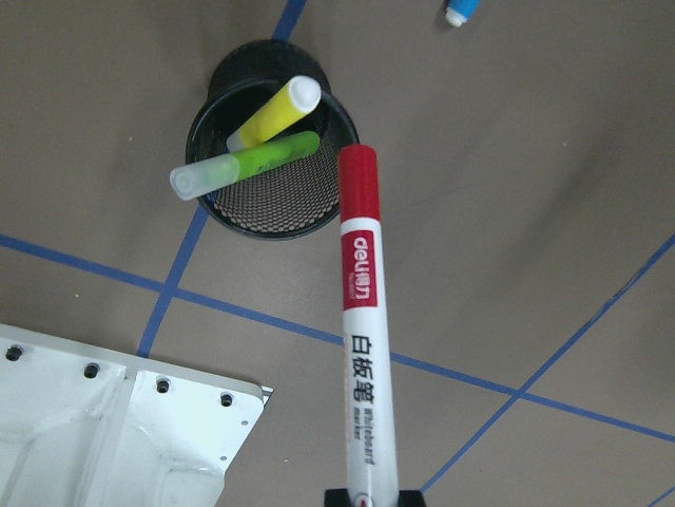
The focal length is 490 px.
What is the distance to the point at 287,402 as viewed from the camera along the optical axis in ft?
1.643

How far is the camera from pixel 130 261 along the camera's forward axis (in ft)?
1.256

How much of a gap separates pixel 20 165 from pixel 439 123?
11.46 inches

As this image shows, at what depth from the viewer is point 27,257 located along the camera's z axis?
0.369 metres

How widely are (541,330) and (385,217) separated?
0.728ft

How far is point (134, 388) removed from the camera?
432 millimetres

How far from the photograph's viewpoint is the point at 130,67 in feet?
1.001

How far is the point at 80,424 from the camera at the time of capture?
1.448 ft

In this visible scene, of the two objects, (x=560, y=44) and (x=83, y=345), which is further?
(x=83, y=345)

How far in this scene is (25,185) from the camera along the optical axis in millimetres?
337

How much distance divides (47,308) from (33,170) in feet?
0.404

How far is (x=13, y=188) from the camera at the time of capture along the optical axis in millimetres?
338

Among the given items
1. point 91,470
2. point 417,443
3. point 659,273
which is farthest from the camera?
point 417,443

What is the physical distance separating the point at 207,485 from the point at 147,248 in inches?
10.80

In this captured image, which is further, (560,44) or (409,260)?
(409,260)

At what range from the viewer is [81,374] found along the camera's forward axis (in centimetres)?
42.1

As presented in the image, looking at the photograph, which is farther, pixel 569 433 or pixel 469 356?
pixel 569 433

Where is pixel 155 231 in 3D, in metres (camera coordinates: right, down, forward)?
(-0.138, -0.018, 0.372)

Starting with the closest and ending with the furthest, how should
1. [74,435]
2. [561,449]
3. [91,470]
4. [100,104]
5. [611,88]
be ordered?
[100,104]
[611,88]
[91,470]
[74,435]
[561,449]

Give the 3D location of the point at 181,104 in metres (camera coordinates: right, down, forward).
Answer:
(-0.102, -0.100, 0.322)

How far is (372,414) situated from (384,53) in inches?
10.00

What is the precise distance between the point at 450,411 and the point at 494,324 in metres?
0.127

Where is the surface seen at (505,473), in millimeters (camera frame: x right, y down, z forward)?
(219, 284, 637)
